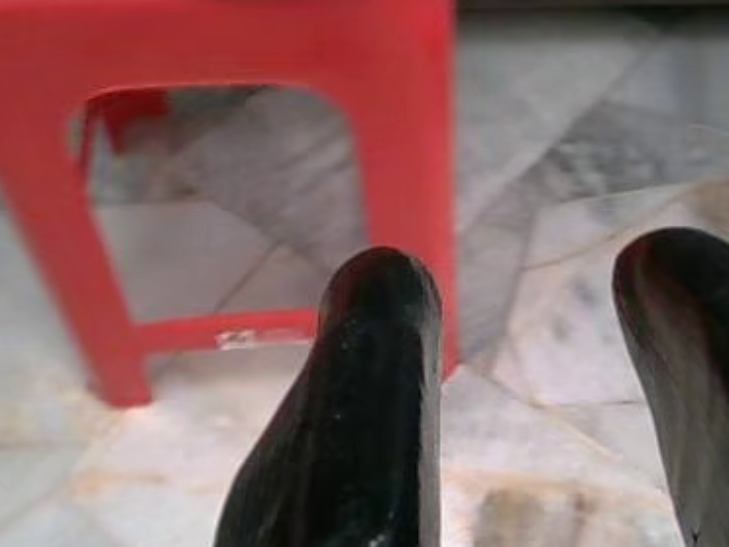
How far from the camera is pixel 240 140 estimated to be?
88.6 cm

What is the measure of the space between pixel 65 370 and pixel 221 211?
217 mm

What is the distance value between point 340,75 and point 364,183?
8.9 cm

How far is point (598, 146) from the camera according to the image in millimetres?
872

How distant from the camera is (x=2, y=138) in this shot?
454 mm

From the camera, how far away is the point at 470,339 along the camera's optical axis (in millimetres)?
764

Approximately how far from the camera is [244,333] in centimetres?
64.5

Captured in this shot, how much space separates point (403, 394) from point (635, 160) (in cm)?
86.2

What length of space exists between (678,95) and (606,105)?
90mm

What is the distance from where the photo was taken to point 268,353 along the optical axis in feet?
2.509

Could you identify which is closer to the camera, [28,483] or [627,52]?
[28,483]

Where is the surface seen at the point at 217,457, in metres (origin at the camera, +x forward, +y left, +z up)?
(0.716, 0.128, -0.162)

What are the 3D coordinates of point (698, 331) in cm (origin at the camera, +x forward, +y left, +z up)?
(7.5, -3.3, -0.6)

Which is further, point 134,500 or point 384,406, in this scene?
point 134,500

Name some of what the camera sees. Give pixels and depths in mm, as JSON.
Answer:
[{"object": "red stool", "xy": [199, 42], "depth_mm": 402}]

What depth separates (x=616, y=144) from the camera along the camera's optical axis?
873mm

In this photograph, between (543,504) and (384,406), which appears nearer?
(384,406)

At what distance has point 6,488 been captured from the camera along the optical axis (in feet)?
2.329
